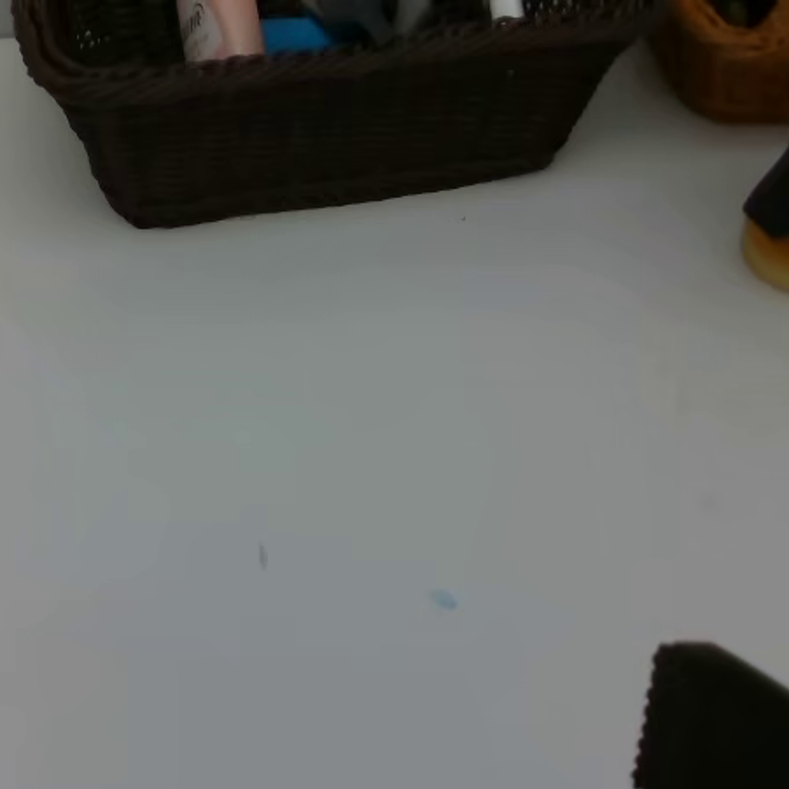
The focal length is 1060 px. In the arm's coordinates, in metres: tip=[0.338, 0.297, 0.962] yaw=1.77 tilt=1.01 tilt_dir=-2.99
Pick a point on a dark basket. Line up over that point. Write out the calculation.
Dark basket: at (328, 123)
Where the gripper would land: below the picture
Gap right in the picture ≈ 0.053 m
Gap up in the picture ≈ 0.357 m
Picture right, in the arm's axes = (cos(yaw), sin(yaw)) = (cos(1.77), sin(1.77)) = (-0.198, 0.980)
Picture up, in the arm's axes = (-sin(yaw), cos(yaw)) = (-0.980, -0.198)
Move = gap right * picture right + gap up * picture up = 0.053 * (-0.198, 0.980) + 0.357 * (-0.980, -0.198) = (-0.360, -0.019) m
Target = tip + move = (0.338, 0.297) + (-0.360, -0.019) = (-0.022, 0.278) m
Distance to move = sqrt((-0.360)^2 + (-0.019)^2) = 0.361 m
Lined up already (within 0.02 m)? 0.361 >= 0.02, so no
